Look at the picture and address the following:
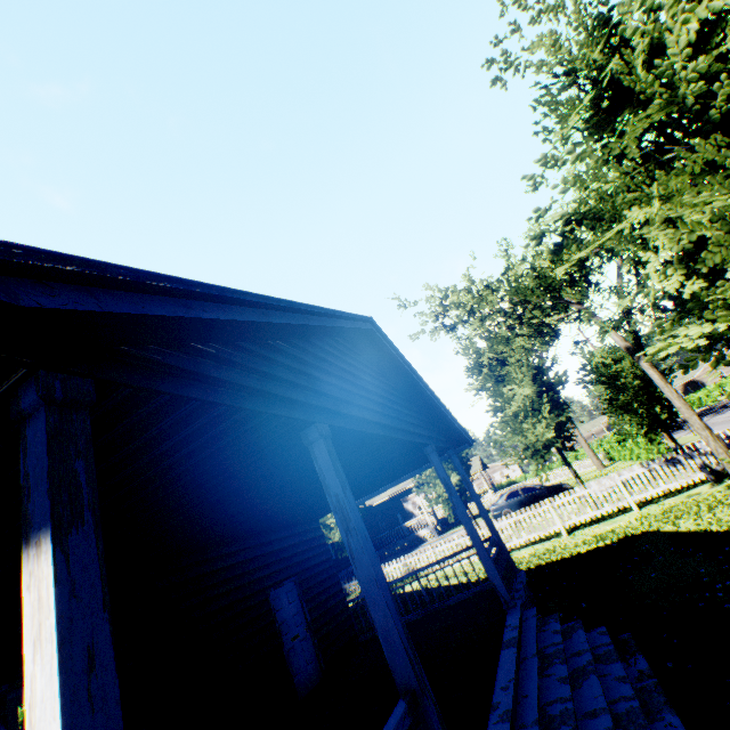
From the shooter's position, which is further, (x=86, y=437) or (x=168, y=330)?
(x=168, y=330)

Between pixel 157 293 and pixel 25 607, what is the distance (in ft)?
4.66

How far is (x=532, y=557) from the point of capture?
13.8 m

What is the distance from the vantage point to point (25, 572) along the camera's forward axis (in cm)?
145

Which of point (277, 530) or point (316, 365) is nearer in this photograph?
point (316, 365)

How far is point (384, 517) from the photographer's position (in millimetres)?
34312

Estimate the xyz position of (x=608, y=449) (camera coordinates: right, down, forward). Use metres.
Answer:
(24.52, 8.56, 36.75)

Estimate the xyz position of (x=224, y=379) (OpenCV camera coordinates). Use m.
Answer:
(-1.14, 0.12, 2.95)

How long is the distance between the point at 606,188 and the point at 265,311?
3457 millimetres

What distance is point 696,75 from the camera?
2.52m

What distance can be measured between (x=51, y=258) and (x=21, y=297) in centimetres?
19

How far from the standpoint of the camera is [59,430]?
1673 mm

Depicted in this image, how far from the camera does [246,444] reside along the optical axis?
11.9 feet

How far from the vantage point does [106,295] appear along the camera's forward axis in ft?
5.35

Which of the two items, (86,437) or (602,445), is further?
(602,445)

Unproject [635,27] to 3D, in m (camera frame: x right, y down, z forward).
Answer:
(1.97, -2.45, 2.65)

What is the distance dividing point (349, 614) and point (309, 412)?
31.4ft

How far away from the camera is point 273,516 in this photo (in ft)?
25.5

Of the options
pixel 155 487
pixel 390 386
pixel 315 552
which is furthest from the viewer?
pixel 315 552

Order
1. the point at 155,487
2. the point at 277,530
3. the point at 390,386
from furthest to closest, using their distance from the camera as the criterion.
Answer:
the point at 277,530 → the point at 390,386 → the point at 155,487

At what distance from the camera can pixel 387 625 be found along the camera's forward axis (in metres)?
3.18

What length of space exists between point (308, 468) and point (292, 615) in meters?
5.82

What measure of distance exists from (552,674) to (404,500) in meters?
45.6
